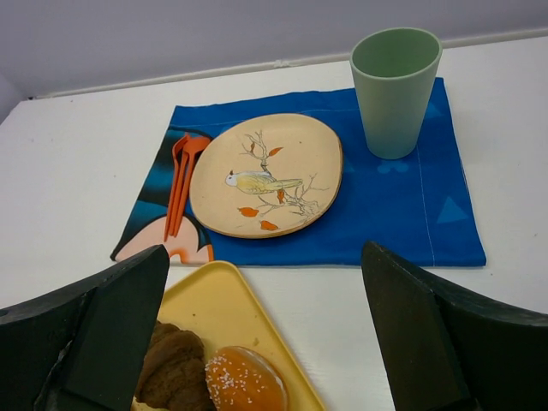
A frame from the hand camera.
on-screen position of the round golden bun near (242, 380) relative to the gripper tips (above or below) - Below.
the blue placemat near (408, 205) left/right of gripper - Right.
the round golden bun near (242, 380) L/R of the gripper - Left.
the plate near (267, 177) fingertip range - 0.29 metres.
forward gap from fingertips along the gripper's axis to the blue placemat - 0.16 metres.
